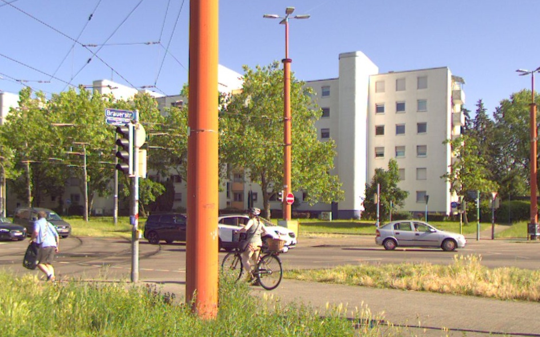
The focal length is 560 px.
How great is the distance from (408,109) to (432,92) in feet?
10.9

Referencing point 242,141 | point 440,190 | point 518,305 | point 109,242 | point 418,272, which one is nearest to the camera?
point 518,305

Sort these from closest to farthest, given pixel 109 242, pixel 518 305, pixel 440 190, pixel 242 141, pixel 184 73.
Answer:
1. pixel 184 73
2. pixel 518 305
3. pixel 109 242
4. pixel 242 141
5. pixel 440 190

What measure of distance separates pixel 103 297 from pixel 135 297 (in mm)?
449

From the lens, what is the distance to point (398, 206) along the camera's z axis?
67.9 metres

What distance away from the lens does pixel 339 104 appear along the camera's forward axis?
238 feet

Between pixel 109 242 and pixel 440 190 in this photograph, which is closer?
pixel 109 242

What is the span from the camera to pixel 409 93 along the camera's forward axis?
241 ft

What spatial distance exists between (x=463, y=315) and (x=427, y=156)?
6576 centimetres

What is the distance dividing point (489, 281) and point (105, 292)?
7.74 metres

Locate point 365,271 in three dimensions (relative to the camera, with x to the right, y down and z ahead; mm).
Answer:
(2198, 2313, 13093)

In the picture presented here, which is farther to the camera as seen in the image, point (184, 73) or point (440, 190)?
point (440, 190)

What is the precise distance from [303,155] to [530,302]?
166 feet

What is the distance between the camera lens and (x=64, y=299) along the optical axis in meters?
7.47

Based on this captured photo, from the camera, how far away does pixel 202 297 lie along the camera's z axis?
7439 mm

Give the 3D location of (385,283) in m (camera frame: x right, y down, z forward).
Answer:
(2.46, 2.38, 12.16)

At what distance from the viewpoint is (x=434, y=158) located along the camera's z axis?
71.6 meters

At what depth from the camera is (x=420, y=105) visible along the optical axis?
72851mm

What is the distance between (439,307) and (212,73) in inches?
196

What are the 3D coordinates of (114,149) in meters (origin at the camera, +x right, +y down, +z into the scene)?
(-3.49, -0.41, 12.44)

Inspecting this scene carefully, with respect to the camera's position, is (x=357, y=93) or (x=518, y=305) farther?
(x=357, y=93)

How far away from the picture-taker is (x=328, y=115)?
3055 inches

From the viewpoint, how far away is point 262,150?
190 feet
